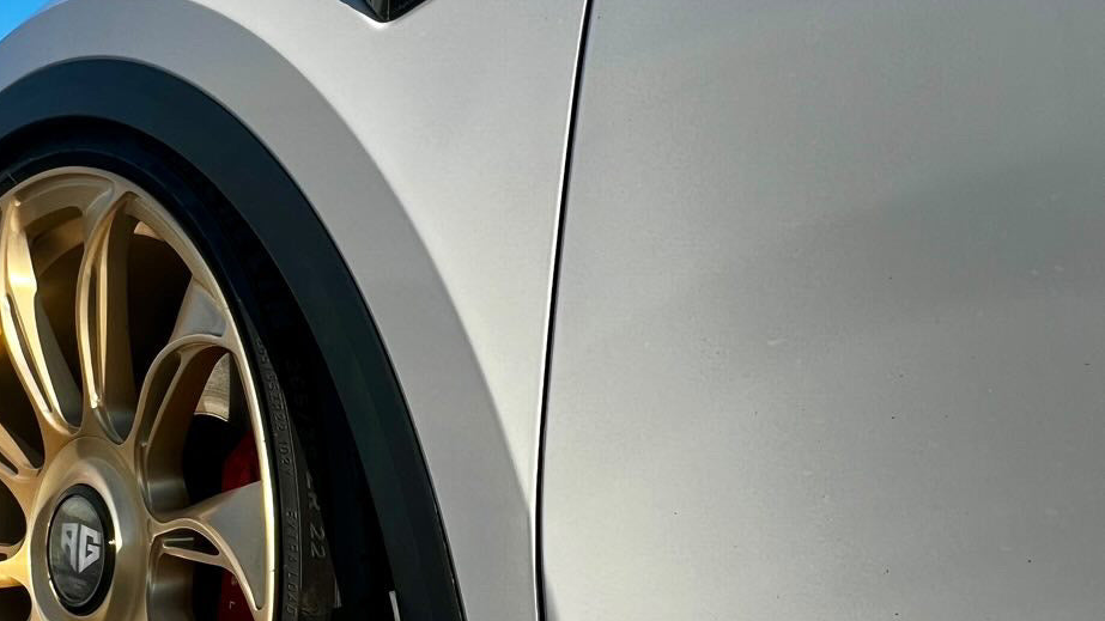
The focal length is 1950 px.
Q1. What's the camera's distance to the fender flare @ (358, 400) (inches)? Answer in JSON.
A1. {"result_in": 50.3}

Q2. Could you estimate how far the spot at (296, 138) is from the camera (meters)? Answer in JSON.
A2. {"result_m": 1.329}

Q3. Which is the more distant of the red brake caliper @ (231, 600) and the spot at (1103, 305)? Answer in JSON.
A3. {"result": "red brake caliper @ (231, 600)"}

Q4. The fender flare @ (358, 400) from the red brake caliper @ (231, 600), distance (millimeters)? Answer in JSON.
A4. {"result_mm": 328}

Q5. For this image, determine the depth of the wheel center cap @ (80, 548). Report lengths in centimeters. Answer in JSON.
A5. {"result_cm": 154.6}

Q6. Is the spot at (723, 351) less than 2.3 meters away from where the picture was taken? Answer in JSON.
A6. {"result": true}

